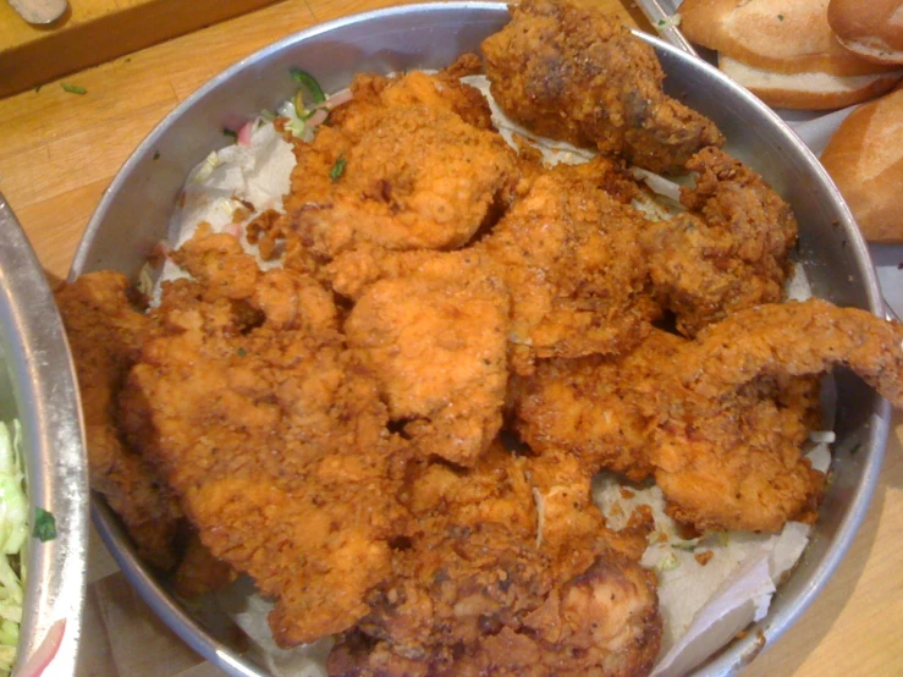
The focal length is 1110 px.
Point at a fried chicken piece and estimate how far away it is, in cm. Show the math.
Pixel: (270, 438)
Opposite edges: (193, 240), (347, 625)
Apparent size = sqrt((347 - 193)^2 + (625 - 240)^2) = 415 px
Physical size: about 16.0 cm
Distance = focal length * physical size / apparent size = 1110 * 16.0 / 415 = 42.8 cm
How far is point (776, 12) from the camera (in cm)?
56.2
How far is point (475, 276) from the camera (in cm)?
45.6
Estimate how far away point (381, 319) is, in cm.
44.8
